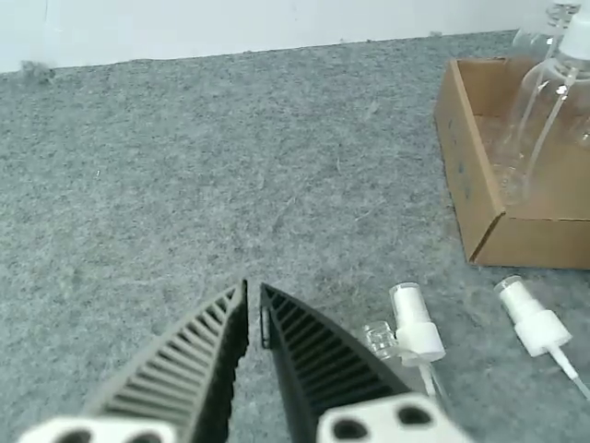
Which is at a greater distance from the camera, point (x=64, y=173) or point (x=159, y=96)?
point (x=159, y=96)
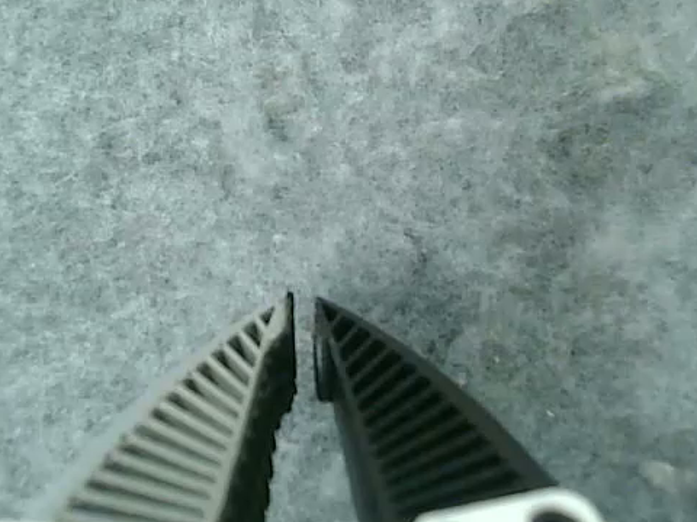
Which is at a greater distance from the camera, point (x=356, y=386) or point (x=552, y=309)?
point (x=552, y=309)
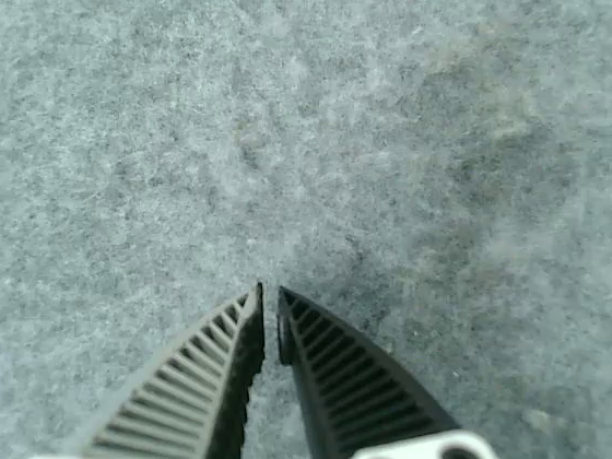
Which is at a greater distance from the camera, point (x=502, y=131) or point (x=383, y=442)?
point (x=502, y=131)
